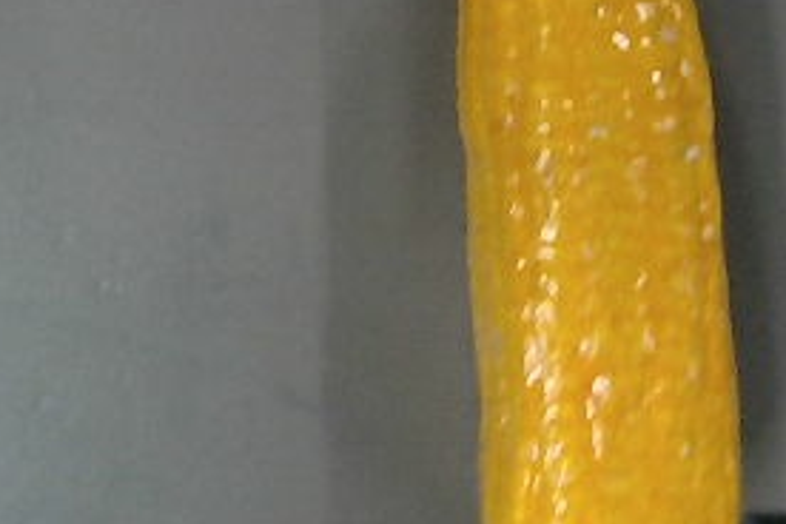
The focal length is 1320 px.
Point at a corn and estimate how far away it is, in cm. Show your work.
Location: (605, 346)
Edge pixels: (470, 254), (718, 240)
Size in pixels = √((718 - 470)² + (254 - 240)²) = 248 px
Physical size ≈ 3.9 cm
Depth = focal length · physical size / size in pixels = 1320 · 3.9 / 248 = 20.8 cm
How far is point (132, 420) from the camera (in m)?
0.249
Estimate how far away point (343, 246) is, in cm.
24.5
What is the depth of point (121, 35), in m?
0.242
